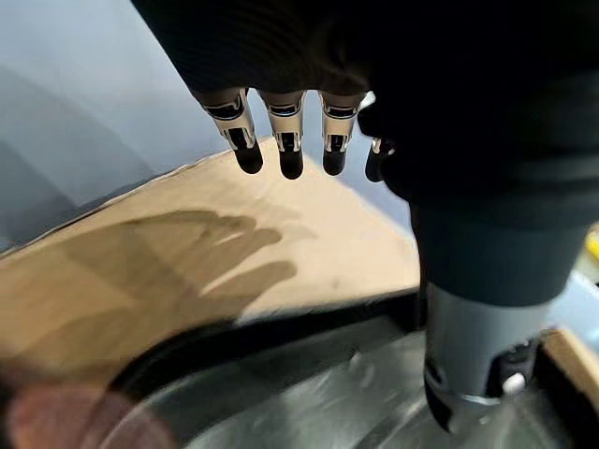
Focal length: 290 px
Measured in 3D, the distance from pixel (475, 428) to pixel (513, 311) is 5.9 inches.
distance from pixel (483, 392) to pixel (260, 423) is roughly 4.8 inches
Looking at pixel (460, 290) and pixel (260, 423), the camera sits closer to pixel (460, 290).
The nearer to the camera, of pixel (513, 311) and pixel (475, 428), is pixel (513, 311).
Looking through the camera, pixel (276, 84) is about 3.1 inches away.
The estimated depth of pixel (477, 209) from the camera is 2.2 inches.
In camera coordinates, pixel (483, 392) has a depth of 3.1 inches.
Taking depth into account, pixel (460, 290) and pixel (477, 209) are 0.8 inches apart.
